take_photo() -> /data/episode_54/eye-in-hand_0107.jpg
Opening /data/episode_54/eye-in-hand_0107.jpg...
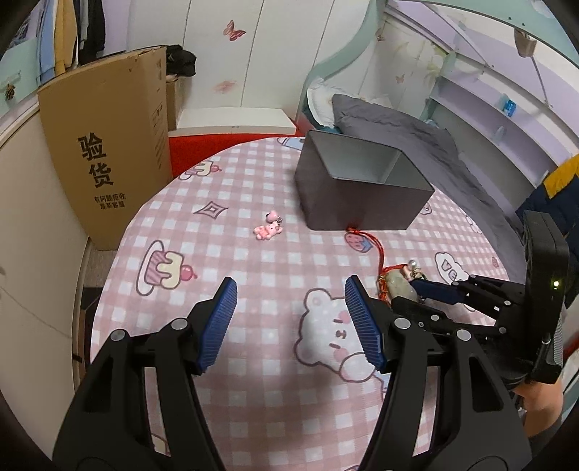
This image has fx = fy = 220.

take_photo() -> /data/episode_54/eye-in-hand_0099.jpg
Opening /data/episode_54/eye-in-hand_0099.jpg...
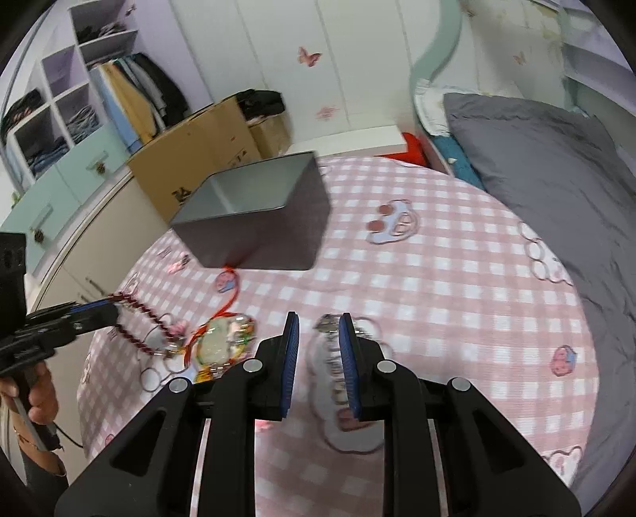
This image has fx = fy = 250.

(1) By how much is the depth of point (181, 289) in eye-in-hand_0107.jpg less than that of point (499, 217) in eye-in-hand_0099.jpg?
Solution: 1.3 inches
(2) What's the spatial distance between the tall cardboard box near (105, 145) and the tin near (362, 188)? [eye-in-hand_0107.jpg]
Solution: About 30.3 inches
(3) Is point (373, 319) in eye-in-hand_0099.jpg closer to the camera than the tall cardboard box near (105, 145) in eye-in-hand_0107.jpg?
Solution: Yes
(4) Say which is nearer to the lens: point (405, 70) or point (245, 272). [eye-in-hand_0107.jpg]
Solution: Point (245, 272)
